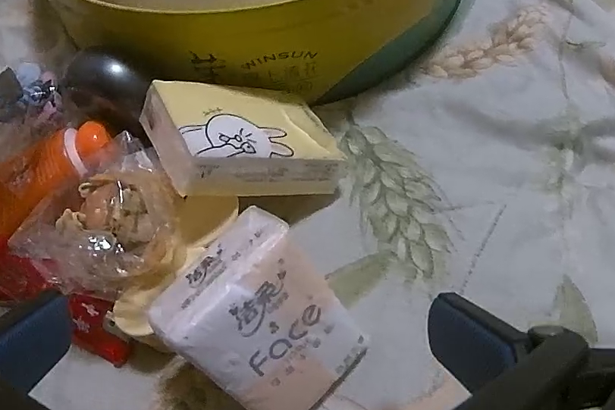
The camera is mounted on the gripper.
If the arm adds an item to the left end of the row formed by the white tissue pack at (254, 314) and the orange bottle at (52, 164), which one does it go next to, the orange bottle at (52, 164) or the white tissue pack at (254, 314)?
1) the orange bottle 2) the white tissue pack
1) the orange bottle

If the white tissue pack at (254, 314) were nudged slightly to the right from the camera's view, would the white tissue pack at (254, 314) and the orange bottle at (52, 164) end up further apart or closer together?
1) closer together 2) further apart
2) further apart

Would the white tissue pack at (254, 314) need a longer hook than the orange bottle at (52, 164) to pull it in to the camera?
1) no 2) yes
1) no

Viewed upside down, would the orange bottle at (52, 164) look higher in the photo than the white tissue pack at (254, 314)?
1) no 2) yes
1) no

A time-of-flight sensor at the camera times light round trips. Which gives the shorter round trip: the white tissue pack at (254, 314) or the orange bottle at (52, 164)?
1) the orange bottle 2) the white tissue pack
2) the white tissue pack

